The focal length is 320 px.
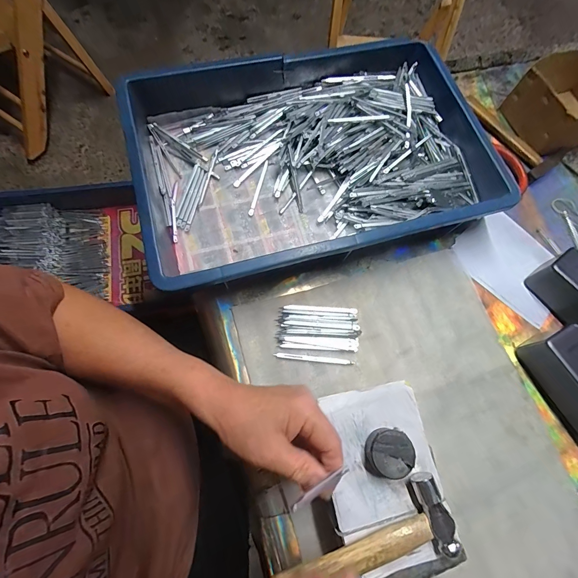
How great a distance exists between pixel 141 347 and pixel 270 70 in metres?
0.380

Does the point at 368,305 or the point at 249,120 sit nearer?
the point at 368,305

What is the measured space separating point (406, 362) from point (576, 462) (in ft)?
0.697

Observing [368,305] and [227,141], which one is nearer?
[368,305]

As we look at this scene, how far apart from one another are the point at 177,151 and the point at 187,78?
3.39 inches

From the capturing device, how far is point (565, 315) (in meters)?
0.398

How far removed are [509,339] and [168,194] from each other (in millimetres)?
465

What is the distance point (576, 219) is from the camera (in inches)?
17.88

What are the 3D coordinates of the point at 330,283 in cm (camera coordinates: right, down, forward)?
(5.2, -0.6, 40.6)

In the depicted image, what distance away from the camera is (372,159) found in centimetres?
42.7

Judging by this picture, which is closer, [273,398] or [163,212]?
[273,398]

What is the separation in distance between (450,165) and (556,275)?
0.189 meters

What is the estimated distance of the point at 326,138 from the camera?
425 millimetres

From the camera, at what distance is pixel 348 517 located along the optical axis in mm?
276

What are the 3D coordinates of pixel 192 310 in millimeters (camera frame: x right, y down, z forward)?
(-194, 44, 644)

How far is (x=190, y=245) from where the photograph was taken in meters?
0.400

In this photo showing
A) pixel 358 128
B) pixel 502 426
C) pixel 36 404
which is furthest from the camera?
pixel 358 128

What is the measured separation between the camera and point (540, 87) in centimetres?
44.7

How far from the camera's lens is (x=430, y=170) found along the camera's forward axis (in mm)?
420

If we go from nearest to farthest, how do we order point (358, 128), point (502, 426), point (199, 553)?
point (502, 426) → point (358, 128) → point (199, 553)

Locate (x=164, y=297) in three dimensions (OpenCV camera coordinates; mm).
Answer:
(-258, 18, 662)

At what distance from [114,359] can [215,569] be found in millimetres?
419

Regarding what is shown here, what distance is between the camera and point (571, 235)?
1.473 feet
